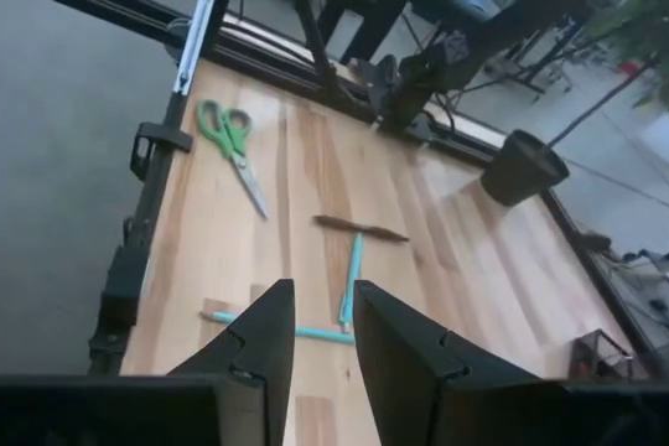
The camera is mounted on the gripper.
Shift needed to aim at the teal pen seen at (x=217, y=316), excluding any forward motion (centimeters)? left 7.2 and down 14.4
Estimate how far from the lens the teal pen seen at (x=217, y=316) is. Answer in centimeters. Leave out the unit. 35.4
